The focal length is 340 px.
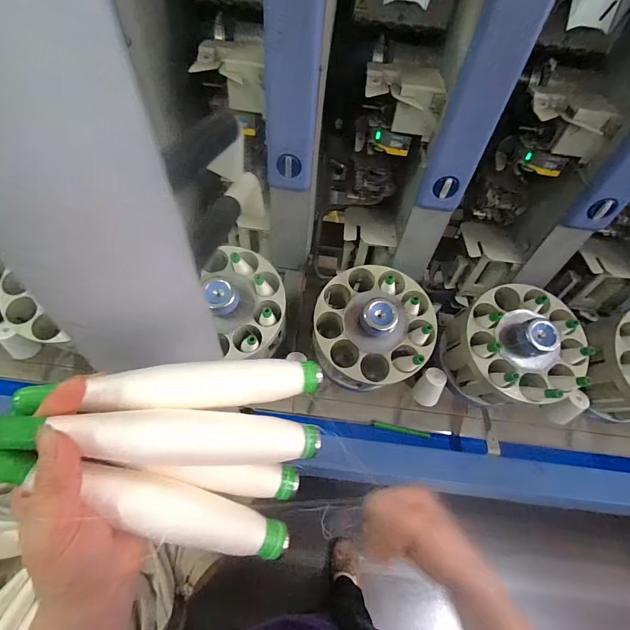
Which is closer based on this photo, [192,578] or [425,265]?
[192,578]

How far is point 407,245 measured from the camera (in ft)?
2.718

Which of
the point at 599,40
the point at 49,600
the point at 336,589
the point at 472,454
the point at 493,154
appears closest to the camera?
the point at 49,600

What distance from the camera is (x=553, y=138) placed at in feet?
2.099

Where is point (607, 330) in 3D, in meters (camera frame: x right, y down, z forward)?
(0.656, 0.036, 0.765)

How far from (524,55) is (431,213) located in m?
0.296

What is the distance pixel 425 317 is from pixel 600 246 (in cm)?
62.2

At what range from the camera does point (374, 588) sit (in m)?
1.027

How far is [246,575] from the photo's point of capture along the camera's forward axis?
3.074 ft

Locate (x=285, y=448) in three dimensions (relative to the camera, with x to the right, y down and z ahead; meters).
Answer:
(-0.023, 0.100, 0.256)

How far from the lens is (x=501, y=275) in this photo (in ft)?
2.996

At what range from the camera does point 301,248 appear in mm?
872

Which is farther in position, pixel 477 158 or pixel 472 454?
pixel 472 454

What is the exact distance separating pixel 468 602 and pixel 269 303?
21.44 inches

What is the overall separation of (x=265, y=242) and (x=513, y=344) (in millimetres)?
635

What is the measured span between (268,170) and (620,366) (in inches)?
33.48

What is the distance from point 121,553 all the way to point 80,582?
0.084 ft

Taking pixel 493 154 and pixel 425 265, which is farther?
pixel 425 265

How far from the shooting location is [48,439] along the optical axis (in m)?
0.193

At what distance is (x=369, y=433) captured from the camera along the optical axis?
1227 millimetres

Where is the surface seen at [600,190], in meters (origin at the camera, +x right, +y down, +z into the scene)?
(0.544, -0.236, 0.648)

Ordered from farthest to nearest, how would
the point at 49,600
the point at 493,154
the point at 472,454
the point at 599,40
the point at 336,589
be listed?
the point at 472,454 > the point at 336,589 > the point at 493,154 > the point at 599,40 > the point at 49,600

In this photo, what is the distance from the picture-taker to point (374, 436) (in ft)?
4.000
